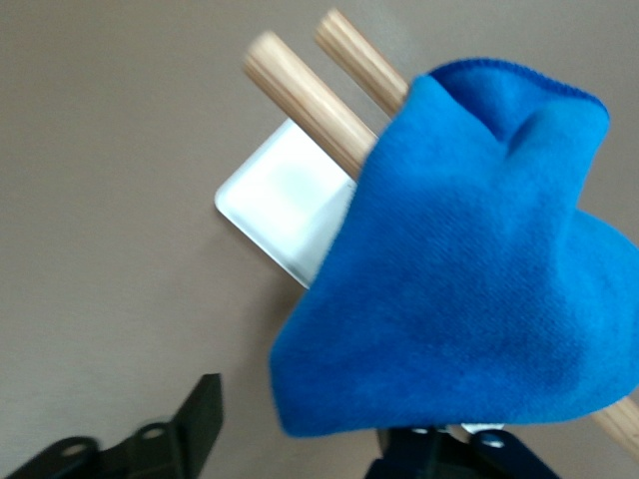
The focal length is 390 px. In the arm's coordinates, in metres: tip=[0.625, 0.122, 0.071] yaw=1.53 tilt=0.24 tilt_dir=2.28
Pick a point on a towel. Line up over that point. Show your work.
Towel: pixel (469, 289)
Where the gripper would land: (298, 390)
Offset right in the image: about 0.036 m
Offset up in the image: about 0.045 m
Image right, in the arm's axes = (cos(yaw), sin(yaw)) = (cos(1.53), sin(1.53)) = (0.041, 0.999)
Image up, in the arm's axes = (-sin(yaw), cos(yaw)) = (-0.999, 0.041)
Move = offset right * image right + offset up * image up = 0.036 * (0.041, 0.999) + 0.045 * (-0.999, 0.041) = (-0.043, 0.038) m
New position = tip + move = (0.625, 0.122) + (-0.043, 0.038) = (0.582, 0.160) m
Distance to move = sqrt((-0.043)^2 + 0.038^2) = 0.057 m
Lined up already (within 0.02 m)? 0.057 >= 0.02, so no
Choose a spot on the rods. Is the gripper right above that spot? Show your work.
Rods: pixel (300, 95)
Where the gripper would land: (298, 390)
Offset right in the image: about -0.004 m
Offset up in the image: about 0.102 m
Image right, in the arm's axes = (cos(yaw), sin(yaw)) = (cos(1.53), sin(1.53)) = (0.041, 0.999)
Image up, in the arm's axes = (-sin(yaw), cos(yaw)) = (-0.999, 0.041)
Move = offset right * image right + offset up * image up = -0.004 * (0.041, 0.999) + 0.102 * (-0.999, 0.041) = (-0.102, 0.000) m
New position = tip + move = (0.625, 0.122) + (-0.102, 0.000) = (0.523, 0.122) m
Distance to move = sqrt((-0.102)^2 + 0.000^2) = 0.102 m
Lined up (within 0.02 m)? 0.102 >= 0.02, so no
